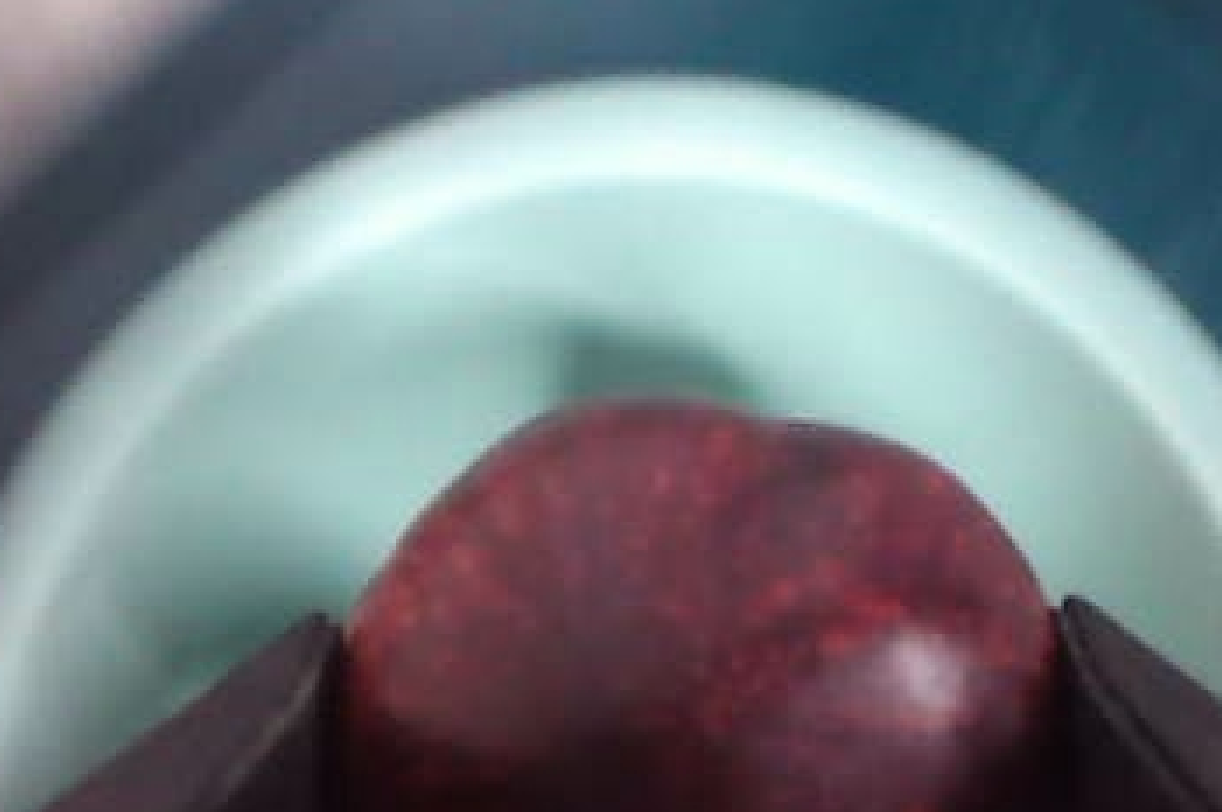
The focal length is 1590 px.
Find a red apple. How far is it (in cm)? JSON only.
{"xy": [695, 803], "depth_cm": 10.1}
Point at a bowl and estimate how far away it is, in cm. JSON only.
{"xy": [740, 243], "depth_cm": 16.7}
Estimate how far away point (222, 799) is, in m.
0.094
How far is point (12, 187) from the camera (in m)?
0.206
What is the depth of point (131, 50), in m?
0.215
